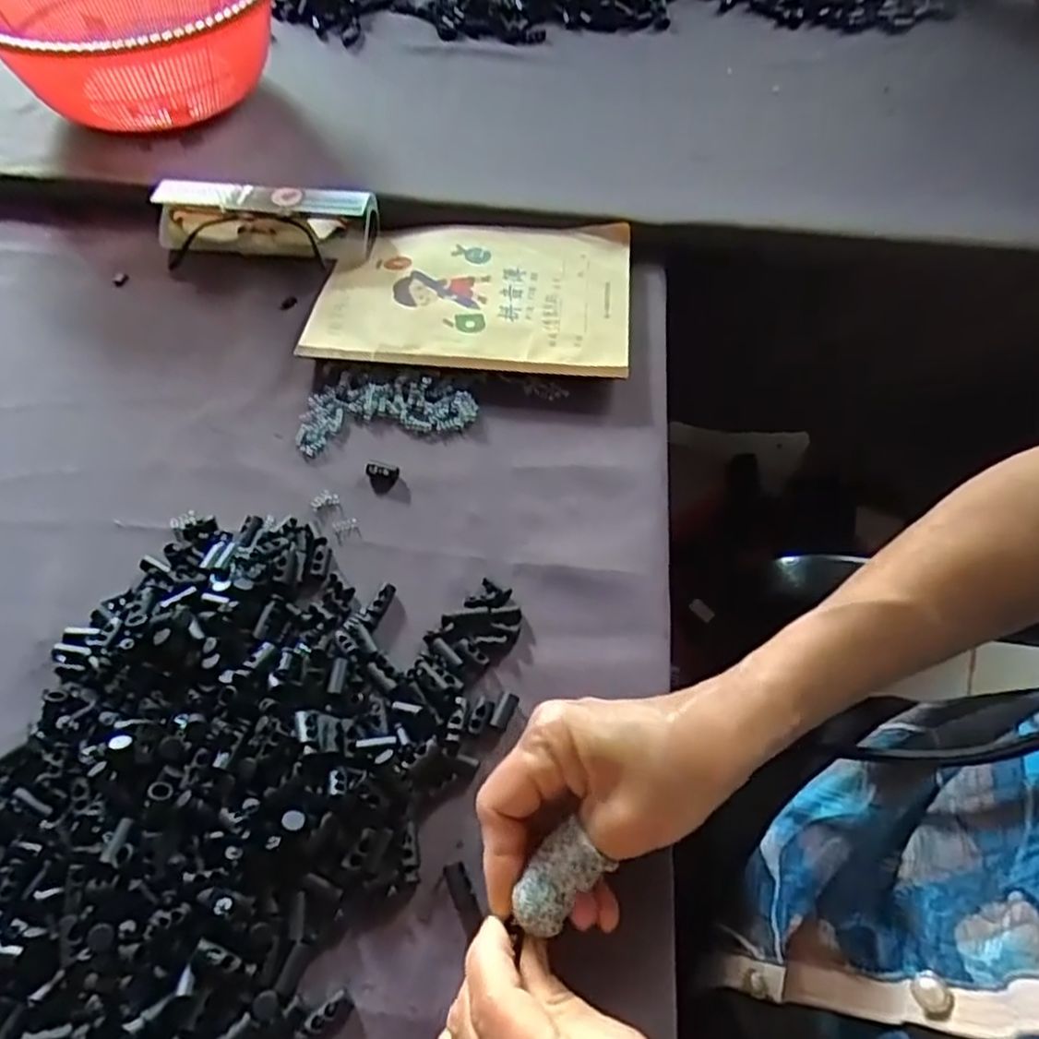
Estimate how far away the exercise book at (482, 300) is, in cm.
49.2
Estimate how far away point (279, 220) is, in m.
0.498
